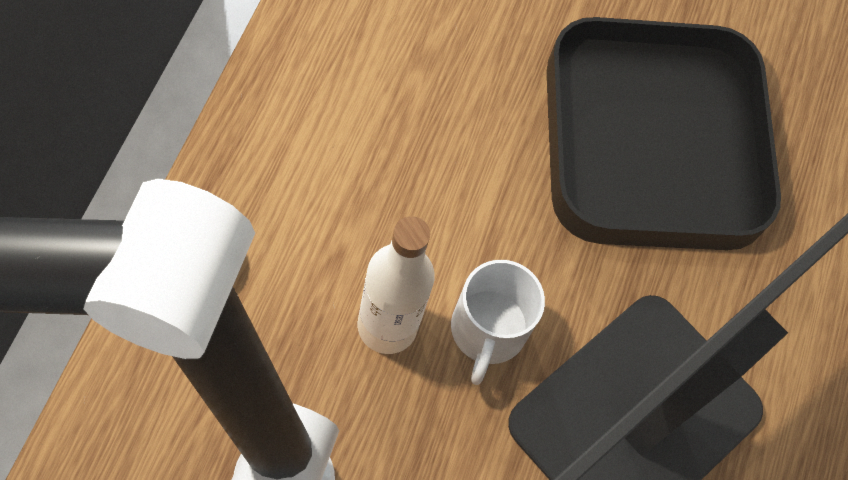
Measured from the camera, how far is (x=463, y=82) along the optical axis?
4.245 feet

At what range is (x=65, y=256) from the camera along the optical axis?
2.094 ft

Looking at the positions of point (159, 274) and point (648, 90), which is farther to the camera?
point (648, 90)

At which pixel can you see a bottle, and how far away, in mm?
(397, 289), 1021 mm

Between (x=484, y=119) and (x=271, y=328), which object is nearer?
(x=271, y=328)

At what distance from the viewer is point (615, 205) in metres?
1.253

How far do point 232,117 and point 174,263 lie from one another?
639 millimetres

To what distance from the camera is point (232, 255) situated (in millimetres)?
650

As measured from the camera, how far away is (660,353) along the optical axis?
46.67 inches

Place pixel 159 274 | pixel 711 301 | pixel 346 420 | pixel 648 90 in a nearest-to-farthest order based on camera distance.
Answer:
pixel 159 274 < pixel 346 420 < pixel 711 301 < pixel 648 90

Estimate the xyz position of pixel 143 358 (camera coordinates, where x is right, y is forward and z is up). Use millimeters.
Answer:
(-268, 1134, -113)

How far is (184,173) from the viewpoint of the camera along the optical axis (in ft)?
3.982

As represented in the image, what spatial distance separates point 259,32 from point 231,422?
0.585m

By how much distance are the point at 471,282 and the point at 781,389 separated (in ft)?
1.109

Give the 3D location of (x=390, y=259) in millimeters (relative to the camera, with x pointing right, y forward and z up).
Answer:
(-28, 998, -16)

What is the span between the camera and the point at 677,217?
1255mm

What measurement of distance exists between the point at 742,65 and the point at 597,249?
29.2 centimetres

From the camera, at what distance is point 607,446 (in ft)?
1.987
